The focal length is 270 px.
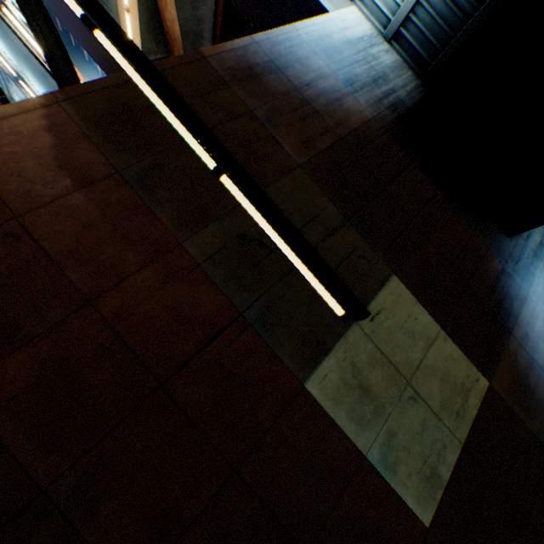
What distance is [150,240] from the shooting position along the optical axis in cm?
422

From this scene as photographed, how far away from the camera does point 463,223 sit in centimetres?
697

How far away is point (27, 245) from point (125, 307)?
150 cm

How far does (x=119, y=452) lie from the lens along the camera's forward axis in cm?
333

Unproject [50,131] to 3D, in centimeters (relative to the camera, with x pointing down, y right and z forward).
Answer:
(-218, -342, 421)

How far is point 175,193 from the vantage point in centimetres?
459

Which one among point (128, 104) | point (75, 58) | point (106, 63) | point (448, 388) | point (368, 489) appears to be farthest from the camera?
point (75, 58)

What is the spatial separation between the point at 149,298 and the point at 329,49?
25.9 ft

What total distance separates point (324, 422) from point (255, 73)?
7.14 metres

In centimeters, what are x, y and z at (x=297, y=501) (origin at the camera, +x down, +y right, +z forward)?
(323, 36, 382)

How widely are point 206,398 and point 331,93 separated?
7305 mm

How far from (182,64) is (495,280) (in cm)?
862

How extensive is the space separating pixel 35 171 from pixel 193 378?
3.79 metres

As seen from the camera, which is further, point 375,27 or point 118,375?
point 375,27

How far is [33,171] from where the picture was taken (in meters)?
3.96

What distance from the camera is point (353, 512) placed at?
402 cm

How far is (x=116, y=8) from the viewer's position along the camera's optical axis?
1692 cm

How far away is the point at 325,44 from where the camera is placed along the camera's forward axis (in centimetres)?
729

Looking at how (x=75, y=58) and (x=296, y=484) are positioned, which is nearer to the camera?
(x=296, y=484)

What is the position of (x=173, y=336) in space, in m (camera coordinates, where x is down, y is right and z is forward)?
(0.93, -1.42, 3.93)

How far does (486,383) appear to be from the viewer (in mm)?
5633

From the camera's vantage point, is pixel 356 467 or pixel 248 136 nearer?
pixel 356 467

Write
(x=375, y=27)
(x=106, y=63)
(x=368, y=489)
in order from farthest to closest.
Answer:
1. (x=106, y=63)
2. (x=375, y=27)
3. (x=368, y=489)
